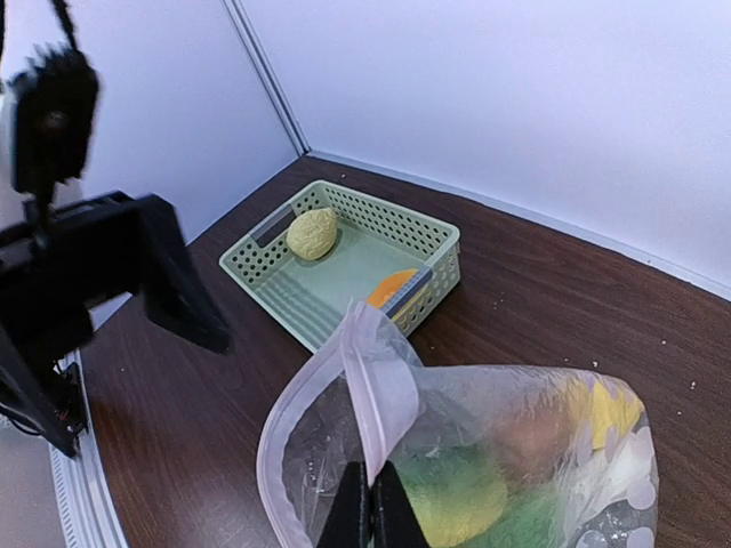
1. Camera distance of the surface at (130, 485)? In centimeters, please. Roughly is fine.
41 cm
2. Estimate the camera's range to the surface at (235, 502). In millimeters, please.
360 mm
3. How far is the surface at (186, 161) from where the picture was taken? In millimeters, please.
792 mm
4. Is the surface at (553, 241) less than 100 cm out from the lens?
Yep
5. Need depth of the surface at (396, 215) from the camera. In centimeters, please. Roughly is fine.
50 cm
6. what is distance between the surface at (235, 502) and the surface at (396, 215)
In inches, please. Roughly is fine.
16 in
